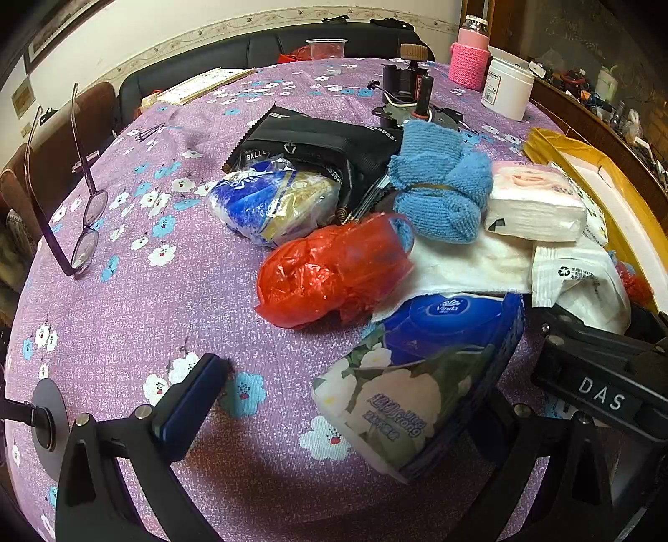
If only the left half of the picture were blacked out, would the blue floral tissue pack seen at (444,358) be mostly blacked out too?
no

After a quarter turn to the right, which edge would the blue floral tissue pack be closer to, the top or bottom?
bottom

